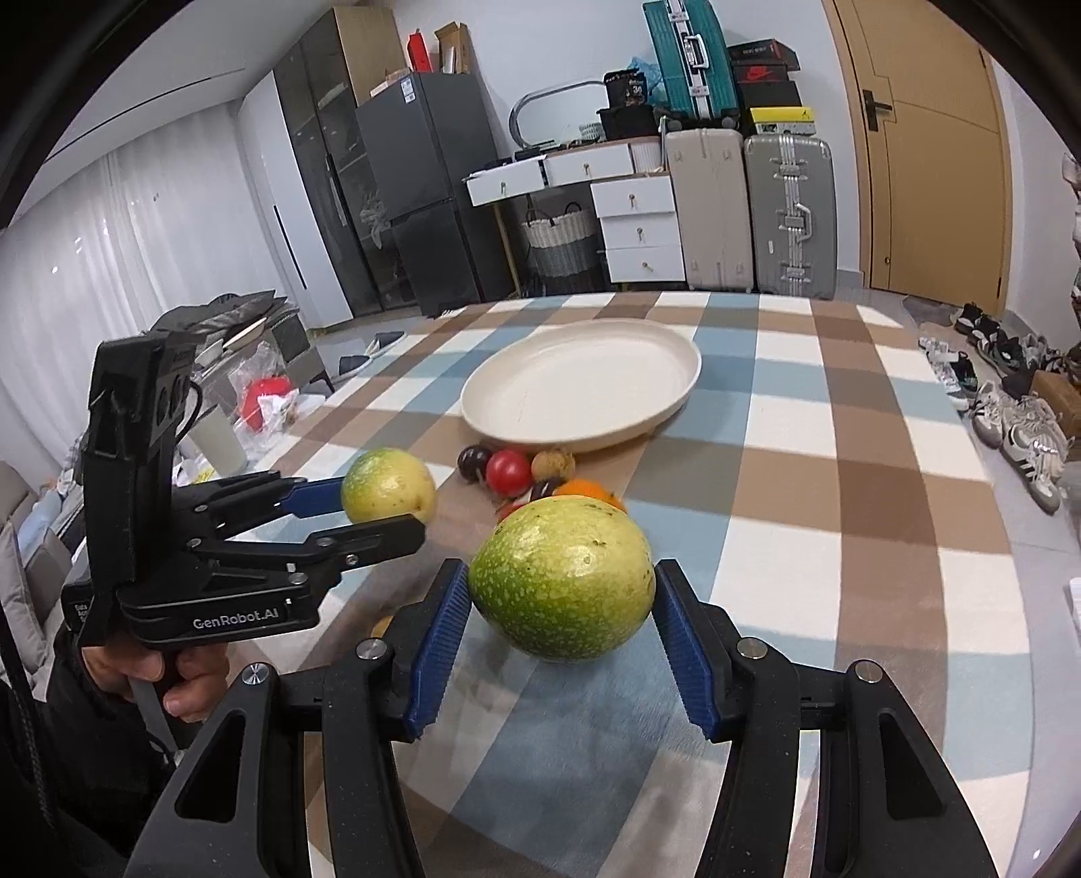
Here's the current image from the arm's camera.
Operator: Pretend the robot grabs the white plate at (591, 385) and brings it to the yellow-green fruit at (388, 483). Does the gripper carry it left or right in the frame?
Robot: left
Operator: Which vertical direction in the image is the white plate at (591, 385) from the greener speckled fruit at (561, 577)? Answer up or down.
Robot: up
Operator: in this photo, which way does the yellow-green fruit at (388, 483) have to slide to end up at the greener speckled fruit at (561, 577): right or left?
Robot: right
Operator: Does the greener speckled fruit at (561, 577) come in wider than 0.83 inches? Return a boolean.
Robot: true
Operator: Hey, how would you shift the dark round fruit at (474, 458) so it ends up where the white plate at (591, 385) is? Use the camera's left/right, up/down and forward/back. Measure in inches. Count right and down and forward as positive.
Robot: (3.3, -2.5, 2.7)
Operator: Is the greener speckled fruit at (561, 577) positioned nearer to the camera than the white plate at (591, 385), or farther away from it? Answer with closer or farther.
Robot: closer
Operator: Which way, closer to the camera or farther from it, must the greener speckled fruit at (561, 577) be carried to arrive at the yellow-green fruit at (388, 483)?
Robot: farther
